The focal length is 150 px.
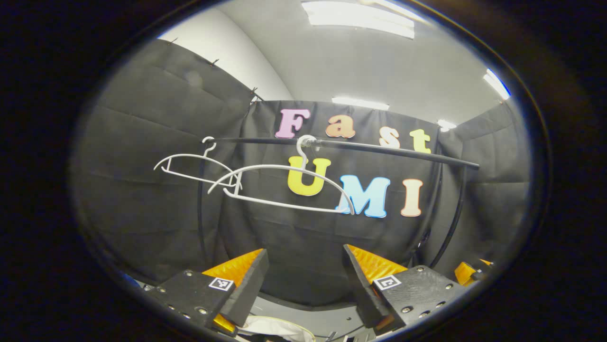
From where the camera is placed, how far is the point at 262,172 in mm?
1196

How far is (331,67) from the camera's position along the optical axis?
196.9cm

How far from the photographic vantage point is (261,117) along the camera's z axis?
4.501ft

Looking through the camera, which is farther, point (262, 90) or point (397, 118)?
point (262, 90)

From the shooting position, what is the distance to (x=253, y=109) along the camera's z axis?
4.627 feet

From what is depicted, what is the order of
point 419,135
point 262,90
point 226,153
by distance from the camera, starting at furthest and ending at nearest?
point 262,90 > point 226,153 > point 419,135

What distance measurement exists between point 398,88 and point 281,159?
99.52 inches

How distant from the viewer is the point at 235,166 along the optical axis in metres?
1.234

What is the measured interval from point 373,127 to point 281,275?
1.561 metres

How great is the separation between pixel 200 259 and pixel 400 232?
1619 millimetres

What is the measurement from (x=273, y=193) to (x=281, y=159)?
31.0 cm

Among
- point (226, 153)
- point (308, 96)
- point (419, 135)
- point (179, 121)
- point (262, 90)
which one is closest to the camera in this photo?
point (179, 121)

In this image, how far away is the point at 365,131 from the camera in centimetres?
108.9

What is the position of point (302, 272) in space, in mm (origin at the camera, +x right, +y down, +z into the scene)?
(-6, 884, 944)

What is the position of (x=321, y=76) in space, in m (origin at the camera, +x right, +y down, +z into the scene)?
(0.339, -2.032, 2.283)

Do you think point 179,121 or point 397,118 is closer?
point 179,121

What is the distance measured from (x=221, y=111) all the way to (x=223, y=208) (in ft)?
3.202

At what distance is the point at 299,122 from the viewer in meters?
1.277

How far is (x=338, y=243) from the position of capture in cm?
94.2

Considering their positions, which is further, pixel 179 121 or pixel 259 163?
pixel 259 163

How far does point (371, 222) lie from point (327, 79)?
276.5cm

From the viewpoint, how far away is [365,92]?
238.0 cm

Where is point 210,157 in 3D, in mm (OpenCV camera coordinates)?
(-739, -138, 1047)
